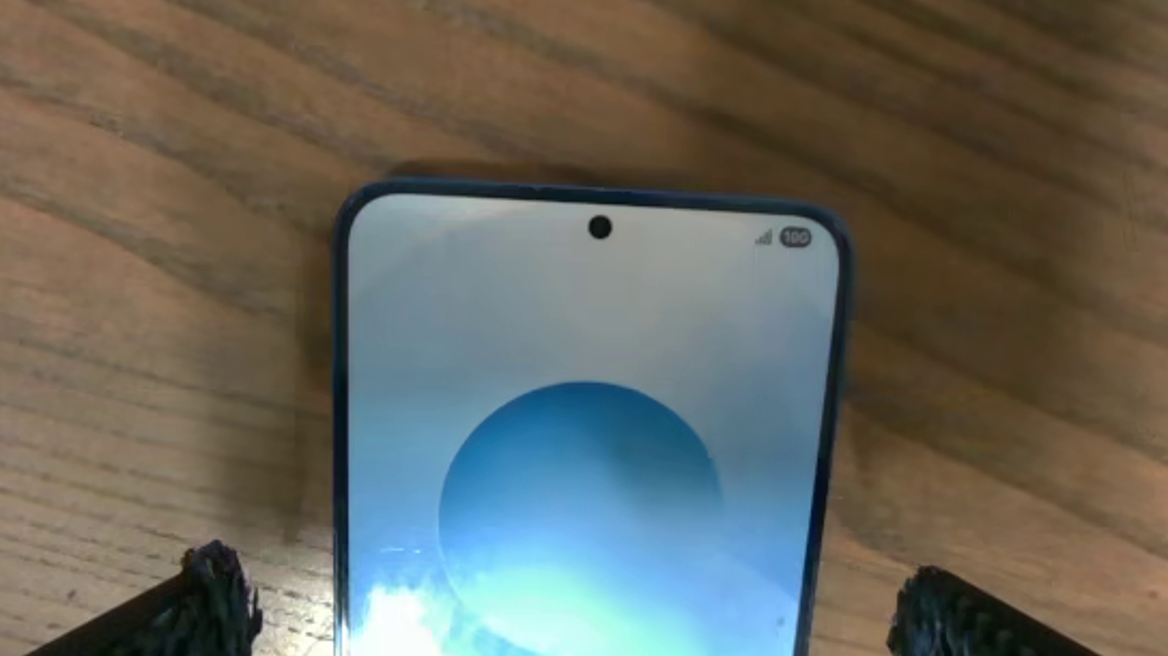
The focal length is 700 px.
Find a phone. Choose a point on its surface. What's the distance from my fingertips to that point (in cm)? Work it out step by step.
Where the fingertips would meet: at (567, 611), depth ~ 9.5 cm
Phone: at (592, 340), depth ~ 10.2 cm
Ahead = object depth - fingertip depth = 10.2 - 9.5 = 0.7 cm
Right of the fingertips ~ 0.4 cm
Down from the fingertips ~ -3.7 cm
Total distance = sqrt(ahead**2 + right**2 + down**2) = sqrt(0.7**2 + 0.4**2 + (-3.7)**2) = 3.8 cm
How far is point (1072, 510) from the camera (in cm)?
12.2
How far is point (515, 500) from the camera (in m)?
0.104
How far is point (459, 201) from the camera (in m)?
0.099
